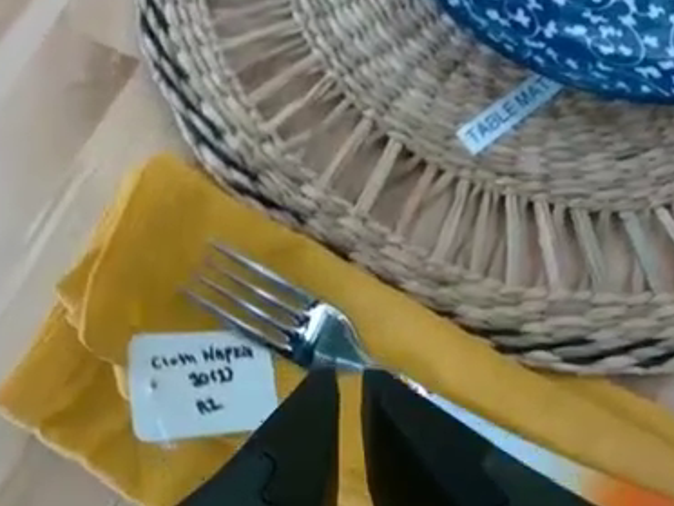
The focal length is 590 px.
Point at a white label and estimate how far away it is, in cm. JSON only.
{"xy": [202, 374], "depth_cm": 19.5}
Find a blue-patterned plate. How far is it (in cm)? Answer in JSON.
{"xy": [644, 29], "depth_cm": 23.8}
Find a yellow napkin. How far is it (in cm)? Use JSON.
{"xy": [578, 414], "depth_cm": 20.1}
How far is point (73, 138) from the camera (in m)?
0.24
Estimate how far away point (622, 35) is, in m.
0.24
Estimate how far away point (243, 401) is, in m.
0.20
